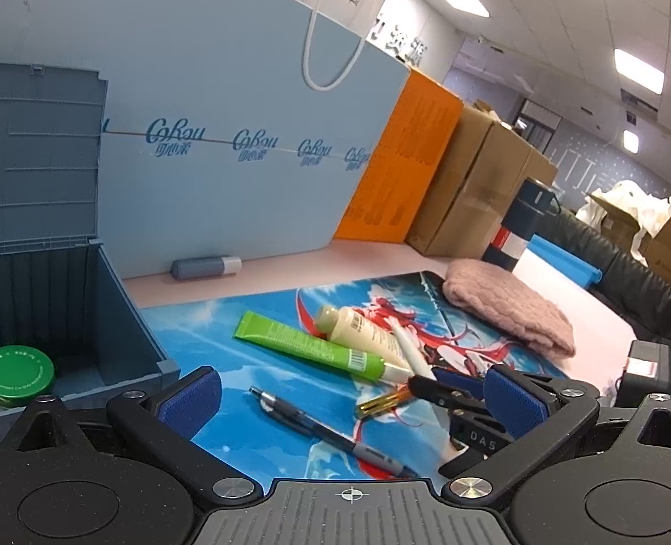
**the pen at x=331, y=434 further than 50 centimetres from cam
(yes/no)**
No

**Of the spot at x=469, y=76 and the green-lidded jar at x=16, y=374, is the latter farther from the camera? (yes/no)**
No

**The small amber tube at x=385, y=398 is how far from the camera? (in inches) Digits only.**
12.8

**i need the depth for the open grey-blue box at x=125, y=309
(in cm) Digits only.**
18.6

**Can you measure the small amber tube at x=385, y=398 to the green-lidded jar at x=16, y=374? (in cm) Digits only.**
27.3

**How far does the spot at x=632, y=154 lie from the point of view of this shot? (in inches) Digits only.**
185.9

